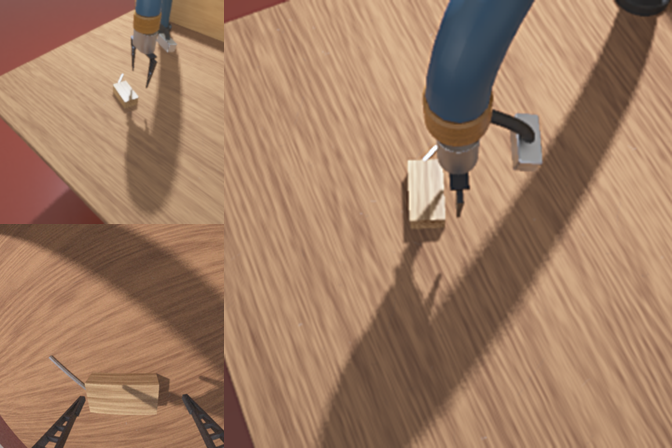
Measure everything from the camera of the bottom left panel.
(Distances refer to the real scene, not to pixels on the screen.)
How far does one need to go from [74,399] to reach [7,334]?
6.35 inches

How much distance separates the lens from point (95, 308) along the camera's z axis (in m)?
0.170

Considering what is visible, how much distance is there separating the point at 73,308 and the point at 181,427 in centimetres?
25.1

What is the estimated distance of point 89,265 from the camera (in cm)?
16.1

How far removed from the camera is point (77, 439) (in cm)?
22.8

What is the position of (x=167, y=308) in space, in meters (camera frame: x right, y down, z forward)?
(0.065, -0.033, 0.154)

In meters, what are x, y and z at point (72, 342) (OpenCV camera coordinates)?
(-0.053, 0.008, 0.184)

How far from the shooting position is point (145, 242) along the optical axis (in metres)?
0.143

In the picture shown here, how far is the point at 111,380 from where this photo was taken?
6.39 inches

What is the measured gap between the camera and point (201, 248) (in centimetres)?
13.0

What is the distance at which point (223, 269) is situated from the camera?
129 millimetres

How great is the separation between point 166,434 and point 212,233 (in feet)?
1.064

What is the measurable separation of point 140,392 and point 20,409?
0.278 metres

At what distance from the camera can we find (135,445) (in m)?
0.207

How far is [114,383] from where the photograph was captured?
155 mm

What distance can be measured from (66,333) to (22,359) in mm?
106

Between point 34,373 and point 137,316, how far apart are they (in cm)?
18.7

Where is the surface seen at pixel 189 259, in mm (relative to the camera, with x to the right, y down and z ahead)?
(91, -95, 137)
